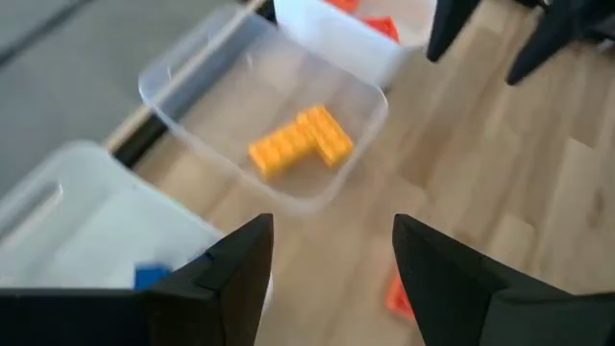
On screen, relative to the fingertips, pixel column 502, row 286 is lower.
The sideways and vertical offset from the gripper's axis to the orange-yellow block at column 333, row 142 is 0.6in right and 0.9in down.
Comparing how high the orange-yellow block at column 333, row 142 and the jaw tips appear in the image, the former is higher.
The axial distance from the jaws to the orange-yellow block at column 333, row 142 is 8.7in.
